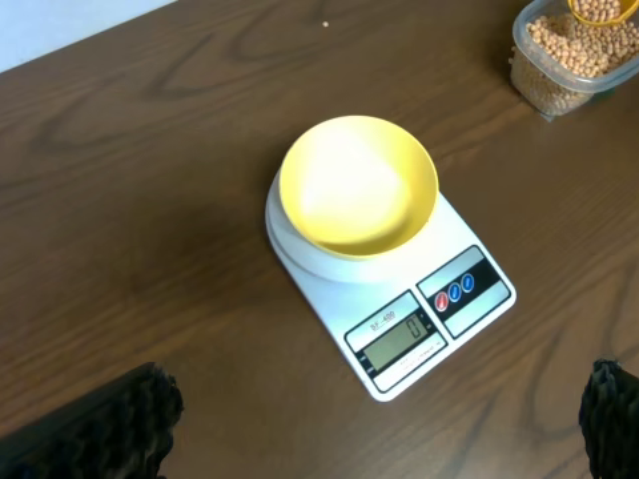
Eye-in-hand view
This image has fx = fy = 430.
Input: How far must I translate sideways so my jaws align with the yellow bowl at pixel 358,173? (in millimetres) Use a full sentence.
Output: I need to move sideways to line up with the yellow bowl at pixel 358,173, and the move is 22 millimetres to the left.
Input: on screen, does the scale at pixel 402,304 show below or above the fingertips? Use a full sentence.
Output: In the camera image, the scale at pixel 402,304 is above the fingertips.
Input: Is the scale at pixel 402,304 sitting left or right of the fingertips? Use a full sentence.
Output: For alignment with the scale at pixel 402,304, the direction of travel is right.
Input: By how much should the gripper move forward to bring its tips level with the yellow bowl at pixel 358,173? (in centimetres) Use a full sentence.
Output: To be level with the yellow bowl at pixel 358,173, the gripper must still advance 28.9 centimetres.
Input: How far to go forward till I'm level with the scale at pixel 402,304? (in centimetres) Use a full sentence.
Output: The axial distance from the jaws to the scale at pixel 402,304 is 22.6 centimetres.
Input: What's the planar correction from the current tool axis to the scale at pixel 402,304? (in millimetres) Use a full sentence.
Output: Move the gripper 15 millimetres to the right and 132 millimetres down.
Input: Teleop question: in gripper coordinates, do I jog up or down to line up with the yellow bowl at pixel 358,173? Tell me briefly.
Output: The gripper should go down.
